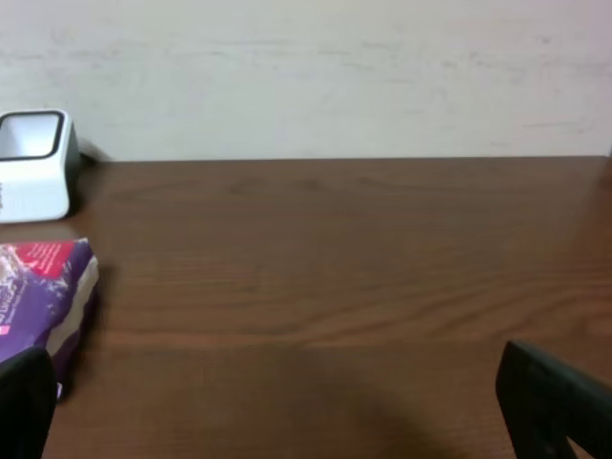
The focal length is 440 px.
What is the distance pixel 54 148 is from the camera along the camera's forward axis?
43.4 cm

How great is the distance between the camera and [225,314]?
0.34m

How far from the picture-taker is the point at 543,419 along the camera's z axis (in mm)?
86

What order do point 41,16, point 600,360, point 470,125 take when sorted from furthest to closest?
1. point 470,125
2. point 41,16
3. point 600,360

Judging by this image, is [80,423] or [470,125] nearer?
[80,423]

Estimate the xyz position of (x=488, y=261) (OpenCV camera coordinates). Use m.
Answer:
(0.166, 0.030, 0.418)

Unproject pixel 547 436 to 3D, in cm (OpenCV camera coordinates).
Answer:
(4.6, 3.9, 8.7)

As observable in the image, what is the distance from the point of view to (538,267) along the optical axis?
41.7 cm

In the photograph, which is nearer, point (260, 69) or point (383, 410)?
point (383, 410)

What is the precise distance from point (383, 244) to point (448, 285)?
75 mm

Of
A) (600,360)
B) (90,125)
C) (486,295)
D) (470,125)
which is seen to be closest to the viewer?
(600,360)

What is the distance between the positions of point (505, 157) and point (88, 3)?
0.57 meters

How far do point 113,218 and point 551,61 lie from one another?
57.1 cm

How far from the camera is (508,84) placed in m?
0.59

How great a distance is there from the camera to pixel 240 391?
0.918 feet

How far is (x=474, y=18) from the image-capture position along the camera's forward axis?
1.781 feet

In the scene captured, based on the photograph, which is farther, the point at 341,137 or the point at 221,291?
the point at 341,137

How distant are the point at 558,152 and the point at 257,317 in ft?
1.75

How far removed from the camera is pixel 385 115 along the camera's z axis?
1.939ft

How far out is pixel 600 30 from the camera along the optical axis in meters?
0.57

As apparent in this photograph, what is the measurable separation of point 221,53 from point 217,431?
43.1cm

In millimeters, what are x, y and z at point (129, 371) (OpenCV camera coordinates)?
(-119, 96, 287)

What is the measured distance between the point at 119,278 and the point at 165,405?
14.2 centimetres
